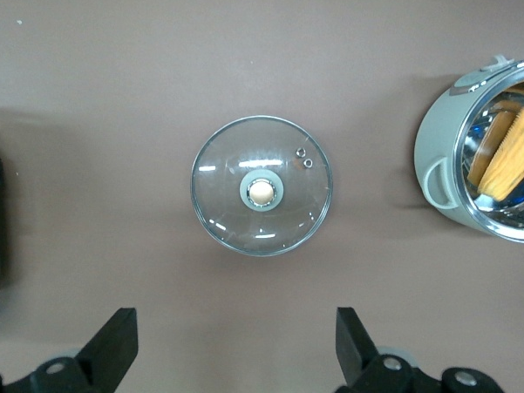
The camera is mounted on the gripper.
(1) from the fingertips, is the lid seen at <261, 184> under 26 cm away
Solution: no
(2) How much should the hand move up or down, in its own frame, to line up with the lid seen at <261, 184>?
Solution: up 3.6 cm
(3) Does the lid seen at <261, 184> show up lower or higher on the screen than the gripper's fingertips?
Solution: higher
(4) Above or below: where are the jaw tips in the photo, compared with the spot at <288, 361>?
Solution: above
